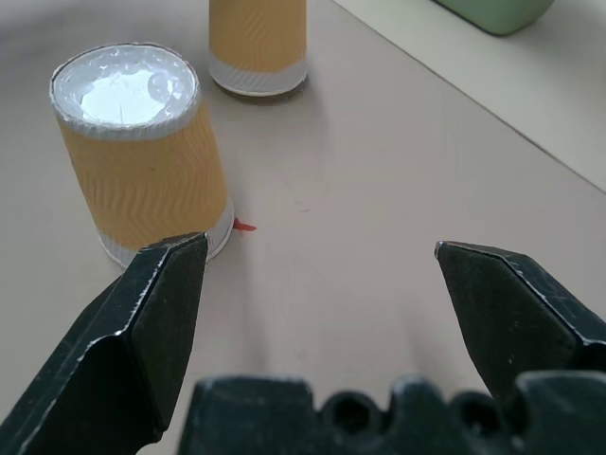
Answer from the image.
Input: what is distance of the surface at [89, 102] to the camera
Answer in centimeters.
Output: 13.6 centimeters
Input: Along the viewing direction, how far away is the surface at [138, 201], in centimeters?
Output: 15.1 centimeters
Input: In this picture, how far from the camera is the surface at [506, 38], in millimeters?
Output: 379 millimeters
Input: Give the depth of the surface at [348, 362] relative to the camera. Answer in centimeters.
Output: 16.7 centimeters
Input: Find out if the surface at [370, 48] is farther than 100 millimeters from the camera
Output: Yes
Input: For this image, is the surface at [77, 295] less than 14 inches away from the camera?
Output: Yes
